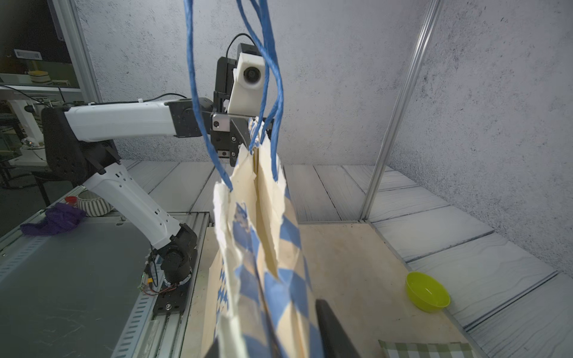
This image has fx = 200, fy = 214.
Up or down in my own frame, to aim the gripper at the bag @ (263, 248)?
Up.
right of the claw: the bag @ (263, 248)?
No.
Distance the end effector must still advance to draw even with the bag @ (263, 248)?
Approximately 13 millimeters.
